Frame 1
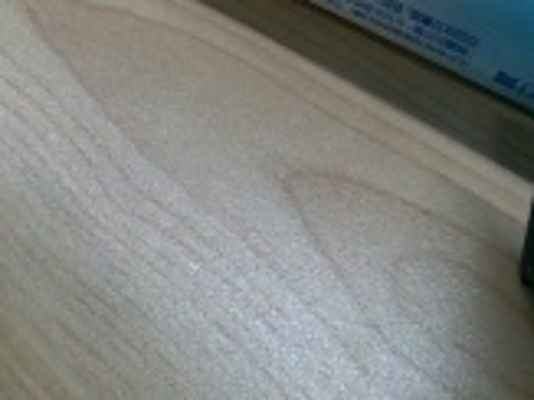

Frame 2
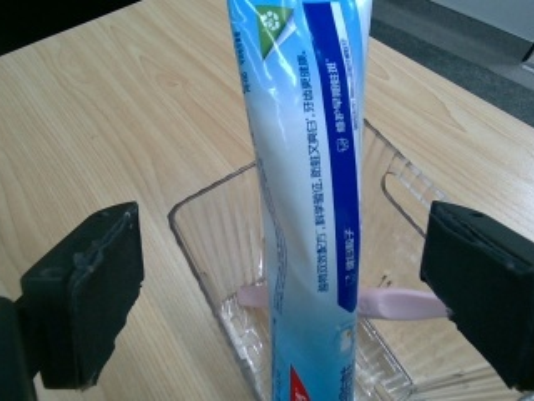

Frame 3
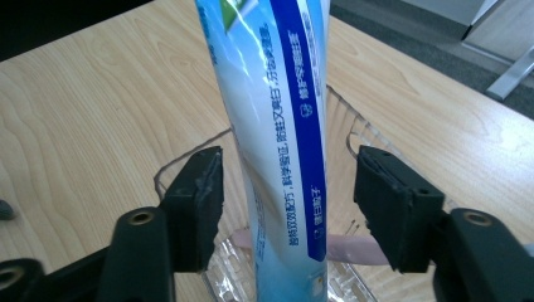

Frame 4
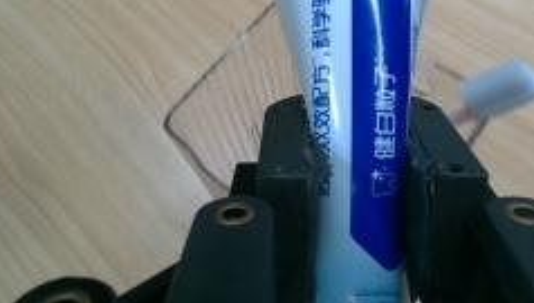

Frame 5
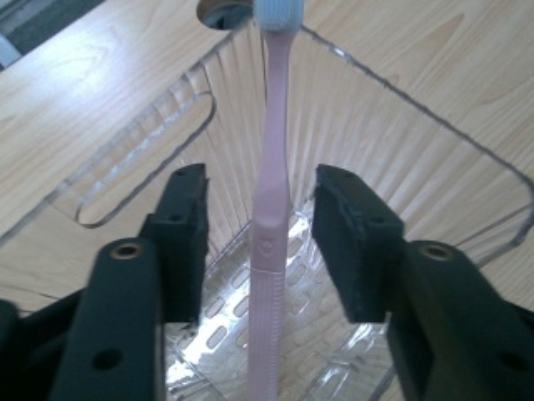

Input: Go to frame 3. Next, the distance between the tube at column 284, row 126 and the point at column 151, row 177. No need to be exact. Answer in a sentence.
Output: A string stretched from the tube at column 284, row 126 to the point at column 151, row 177 would measure 18 cm.
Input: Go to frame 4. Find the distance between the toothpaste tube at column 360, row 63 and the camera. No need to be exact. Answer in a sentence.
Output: The scene depth at the toothpaste tube at column 360, row 63 is 8 cm.
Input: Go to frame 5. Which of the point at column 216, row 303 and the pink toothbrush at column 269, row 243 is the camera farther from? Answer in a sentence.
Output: Out of the point at column 216, row 303 and the pink toothbrush at column 269, row 243, the one further from the camera is the point at column 216, row 303.
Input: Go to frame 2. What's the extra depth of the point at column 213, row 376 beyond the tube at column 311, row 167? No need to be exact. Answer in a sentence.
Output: From the camera, the point at column 213, row 376 is more distant than the tube at column 311, row 167 by 8 cm.
